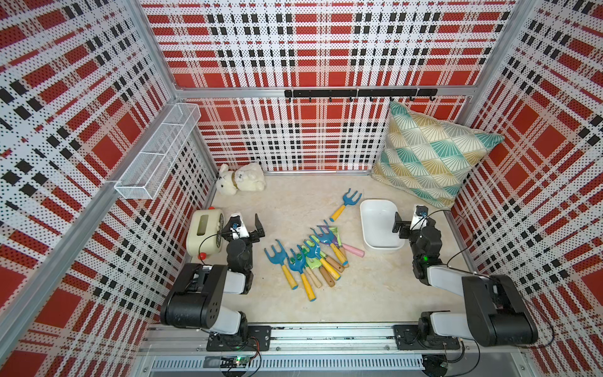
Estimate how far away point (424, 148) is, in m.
0.922
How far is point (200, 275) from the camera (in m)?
0.521
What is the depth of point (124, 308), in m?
0.681
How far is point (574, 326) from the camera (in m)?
0.596
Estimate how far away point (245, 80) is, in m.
0.895
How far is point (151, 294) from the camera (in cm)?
79.6
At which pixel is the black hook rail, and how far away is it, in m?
(414, 93), 0.911 m
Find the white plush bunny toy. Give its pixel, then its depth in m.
(249, 176), 1.069 m
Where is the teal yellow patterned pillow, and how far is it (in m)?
(420, 155), 0.940 m
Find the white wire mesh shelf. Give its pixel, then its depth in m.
(145, 175), 0.707 m
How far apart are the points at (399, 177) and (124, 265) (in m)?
1.071
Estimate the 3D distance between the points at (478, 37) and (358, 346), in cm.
111.3
